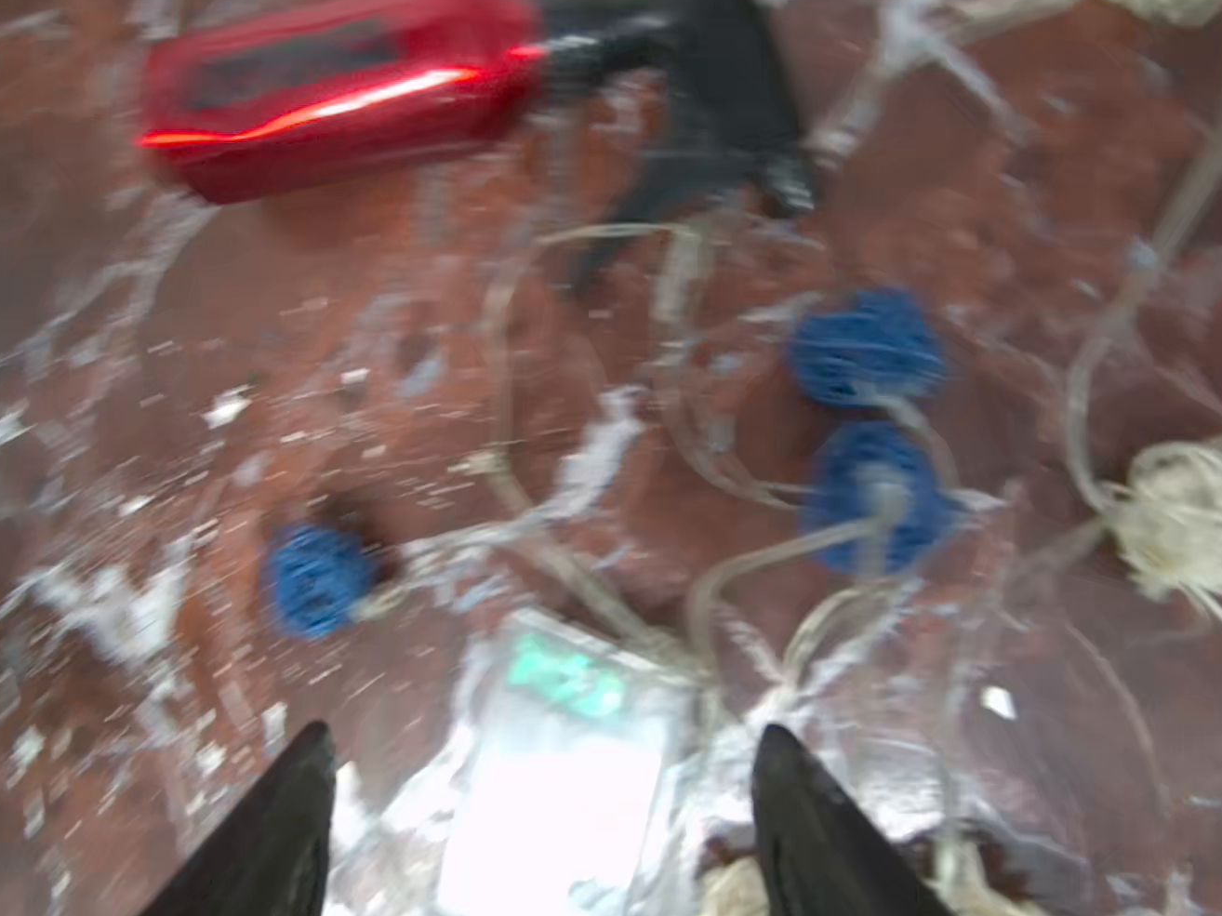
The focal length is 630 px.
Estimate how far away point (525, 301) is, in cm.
19.7
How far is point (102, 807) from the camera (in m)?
0.224
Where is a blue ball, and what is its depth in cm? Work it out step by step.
Pixel: (320, 568)
Edge pixels: (268, 561), (358, 599)
Span in pixels = sqrt((358 - 268)**2 + (599 - 561)**2) = 98 px
Physical span ~ 3.1 cm
Distance = focal length * physical span / span in pixels = 630 * 3.1 / 98 = 19.9 cm
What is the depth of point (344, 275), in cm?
21.5
